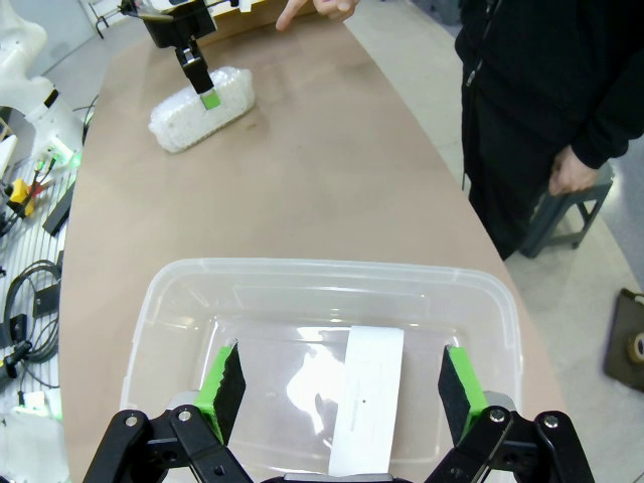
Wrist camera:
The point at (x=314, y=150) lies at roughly 50.7 centimetres from the camera.
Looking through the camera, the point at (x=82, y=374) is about 39.2 centimetres away.
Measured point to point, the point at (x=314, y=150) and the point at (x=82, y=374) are 45.0 centimetres apart.
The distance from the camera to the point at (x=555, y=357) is 110.8 centimetres.
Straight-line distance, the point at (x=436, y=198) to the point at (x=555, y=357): 107.7 centimetres.
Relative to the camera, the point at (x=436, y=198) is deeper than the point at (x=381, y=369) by 15.4 centimetres.
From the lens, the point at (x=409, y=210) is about 43.9 centimetres away.
